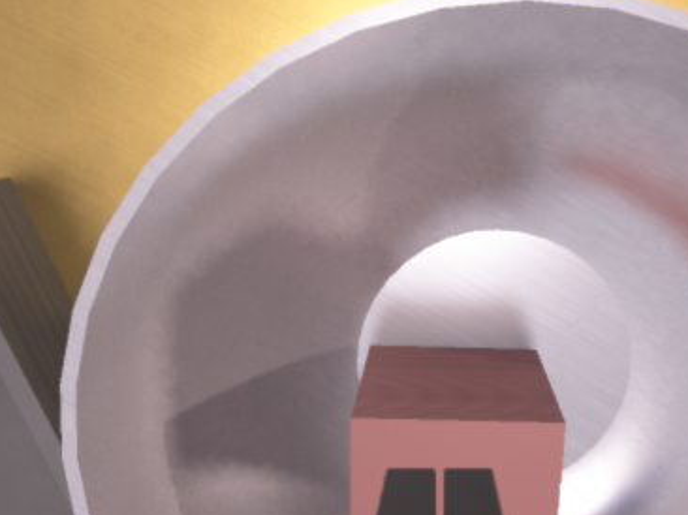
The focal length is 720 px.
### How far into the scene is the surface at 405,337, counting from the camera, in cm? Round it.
about 20 cm

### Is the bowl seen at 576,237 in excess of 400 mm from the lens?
no

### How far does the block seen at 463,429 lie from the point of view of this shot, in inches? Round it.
about 6 in

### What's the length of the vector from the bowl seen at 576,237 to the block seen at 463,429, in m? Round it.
about 0.06 m

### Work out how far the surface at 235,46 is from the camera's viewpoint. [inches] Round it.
about 7 in

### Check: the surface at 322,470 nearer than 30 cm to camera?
yes

